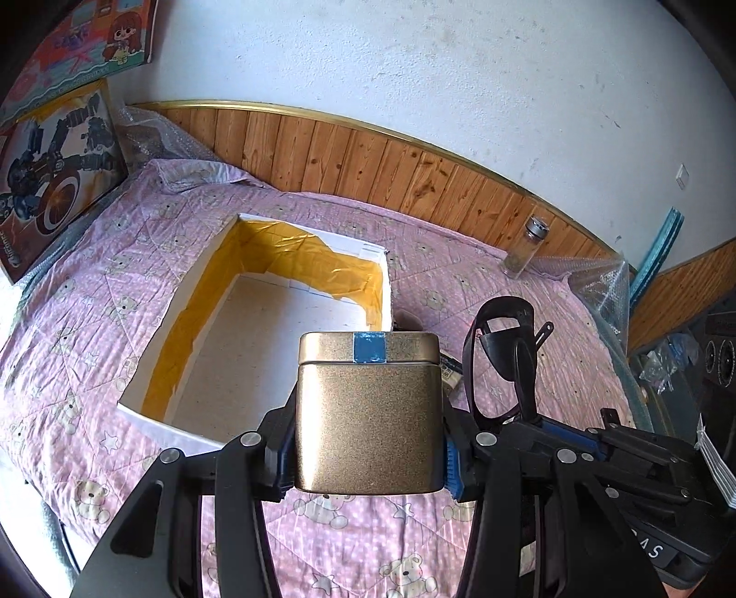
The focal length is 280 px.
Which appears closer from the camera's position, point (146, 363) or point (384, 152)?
point (146, 363)

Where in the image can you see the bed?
[78,322]

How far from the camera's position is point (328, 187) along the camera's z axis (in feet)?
2.29

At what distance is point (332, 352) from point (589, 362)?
79.9cm

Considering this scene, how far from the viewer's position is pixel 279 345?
1.228 feet

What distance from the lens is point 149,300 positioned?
1.149ft

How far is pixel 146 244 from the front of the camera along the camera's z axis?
420 mm

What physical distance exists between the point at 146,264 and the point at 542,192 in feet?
3.23

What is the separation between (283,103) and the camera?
533 millimetres

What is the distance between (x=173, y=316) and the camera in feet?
0.80

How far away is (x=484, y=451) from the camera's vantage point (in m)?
0.07

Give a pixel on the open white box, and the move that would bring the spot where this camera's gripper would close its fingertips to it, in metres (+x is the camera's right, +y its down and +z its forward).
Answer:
(276, 331), offset (-0.130, -0.006, 0.258)

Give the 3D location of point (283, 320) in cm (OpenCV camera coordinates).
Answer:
(-12.5, 1.3, 40.5)

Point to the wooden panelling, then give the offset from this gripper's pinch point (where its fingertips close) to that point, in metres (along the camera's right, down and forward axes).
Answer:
(368, 166), offset (0.002, -0.405, 0.522)

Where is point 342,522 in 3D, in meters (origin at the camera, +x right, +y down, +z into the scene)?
(-0.027, 0.227, 0.242)

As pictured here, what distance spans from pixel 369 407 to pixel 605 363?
0.90 m

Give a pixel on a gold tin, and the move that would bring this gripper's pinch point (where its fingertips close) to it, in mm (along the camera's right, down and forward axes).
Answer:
(368, 414), offset (0, -4, -50)

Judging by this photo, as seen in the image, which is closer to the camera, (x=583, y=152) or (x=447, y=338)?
(x=447, y=338)

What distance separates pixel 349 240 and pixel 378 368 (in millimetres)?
326

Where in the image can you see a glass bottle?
[525,249]

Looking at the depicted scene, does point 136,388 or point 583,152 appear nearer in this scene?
point 136,388

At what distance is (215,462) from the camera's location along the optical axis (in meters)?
0.07
